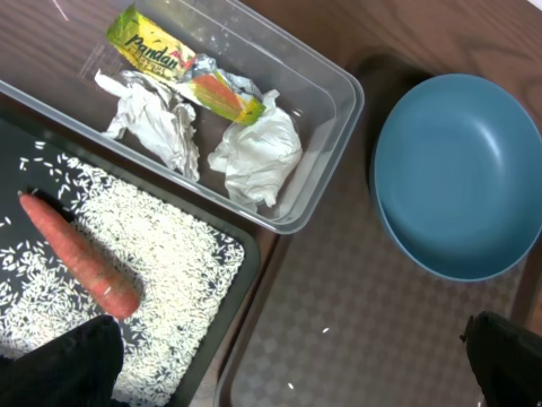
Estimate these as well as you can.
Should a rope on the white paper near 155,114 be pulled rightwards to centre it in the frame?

Yes.

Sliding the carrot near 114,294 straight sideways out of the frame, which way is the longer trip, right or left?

Right.

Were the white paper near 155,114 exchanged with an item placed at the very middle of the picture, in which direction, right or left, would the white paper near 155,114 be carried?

Right.

